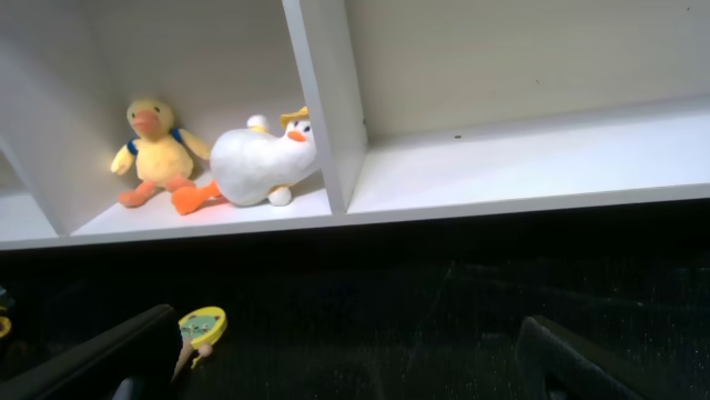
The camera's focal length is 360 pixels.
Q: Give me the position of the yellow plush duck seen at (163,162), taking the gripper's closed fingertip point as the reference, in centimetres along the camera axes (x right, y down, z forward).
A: (-23.0, -8.0, 33.9)
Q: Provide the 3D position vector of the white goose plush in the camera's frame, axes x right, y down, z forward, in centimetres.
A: (-8.5, -3.8, 34.0)
